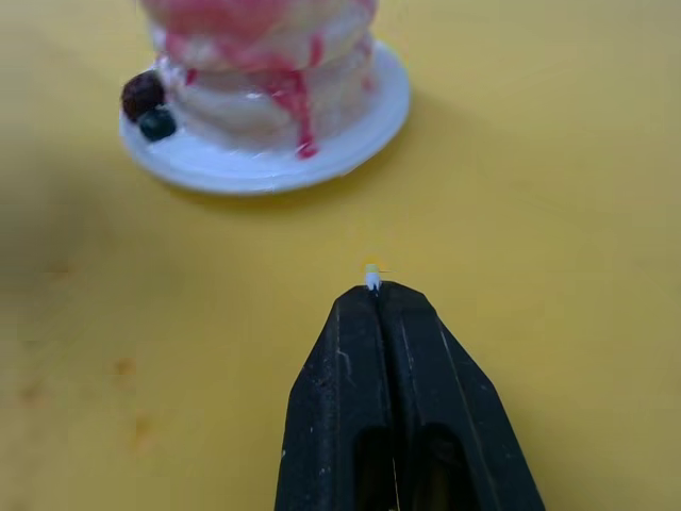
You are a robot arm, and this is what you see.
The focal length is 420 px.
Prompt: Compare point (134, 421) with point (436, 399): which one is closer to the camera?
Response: The nearer one is point (436, 399).

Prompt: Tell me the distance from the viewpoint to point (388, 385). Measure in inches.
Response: Point (388, 385) sits about 2.6 in away.

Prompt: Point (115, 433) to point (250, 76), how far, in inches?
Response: That's roughly 4.7 in.

